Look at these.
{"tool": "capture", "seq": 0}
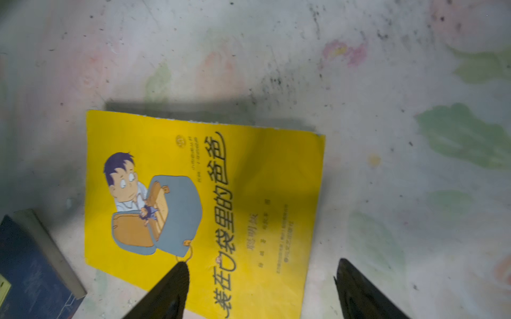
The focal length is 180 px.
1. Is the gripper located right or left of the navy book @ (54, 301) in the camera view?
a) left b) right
b)
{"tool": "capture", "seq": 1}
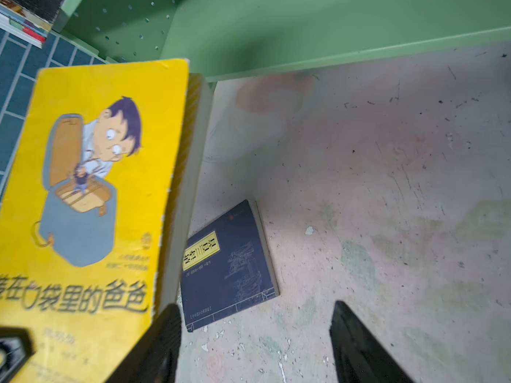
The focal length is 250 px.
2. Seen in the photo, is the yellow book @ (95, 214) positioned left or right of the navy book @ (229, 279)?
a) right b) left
b)
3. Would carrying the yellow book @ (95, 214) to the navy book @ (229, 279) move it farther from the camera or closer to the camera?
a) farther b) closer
a)
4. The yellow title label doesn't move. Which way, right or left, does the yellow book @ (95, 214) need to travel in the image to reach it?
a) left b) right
b)
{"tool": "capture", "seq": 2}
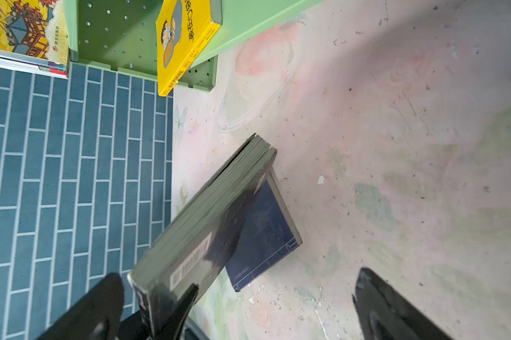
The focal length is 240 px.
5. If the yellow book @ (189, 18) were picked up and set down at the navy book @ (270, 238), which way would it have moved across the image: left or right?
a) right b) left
a)
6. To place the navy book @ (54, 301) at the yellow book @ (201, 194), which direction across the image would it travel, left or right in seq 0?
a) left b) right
b)
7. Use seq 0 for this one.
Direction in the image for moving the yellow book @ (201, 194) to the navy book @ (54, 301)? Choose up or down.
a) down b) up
a)
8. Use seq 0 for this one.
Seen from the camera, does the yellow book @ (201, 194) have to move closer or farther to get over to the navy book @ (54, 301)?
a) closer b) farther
b)
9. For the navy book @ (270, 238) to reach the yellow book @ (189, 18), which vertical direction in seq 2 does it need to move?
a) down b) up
b)
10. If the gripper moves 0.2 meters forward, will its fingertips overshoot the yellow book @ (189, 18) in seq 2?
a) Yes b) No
b)
